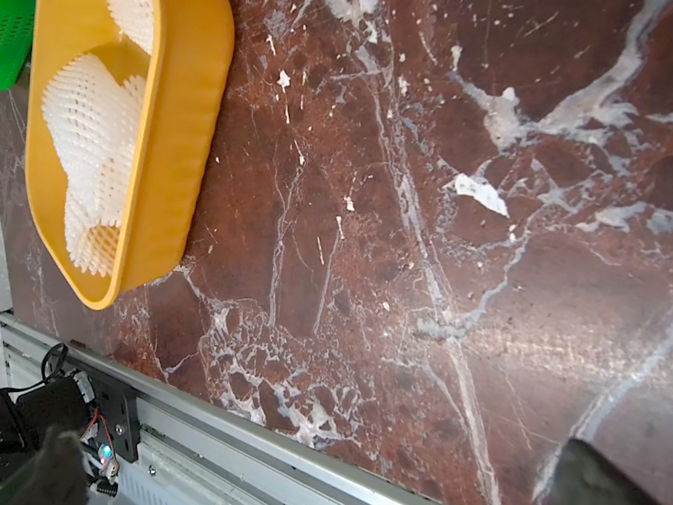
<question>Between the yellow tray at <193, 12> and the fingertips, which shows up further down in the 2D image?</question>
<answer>In the 2D image, the fingertips appear further down.</answer>
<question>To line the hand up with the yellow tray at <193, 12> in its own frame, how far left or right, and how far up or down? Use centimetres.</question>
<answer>The gripper should go 7.2 cm left and 5.1 cm up.</answer>
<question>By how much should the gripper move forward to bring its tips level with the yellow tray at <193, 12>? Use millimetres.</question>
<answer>Around 220 mm forward.</answer>
